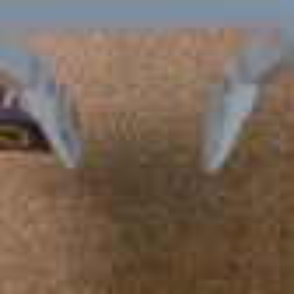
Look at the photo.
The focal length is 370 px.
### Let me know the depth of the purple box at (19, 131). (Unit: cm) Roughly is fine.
Depth: 21 centimetres.

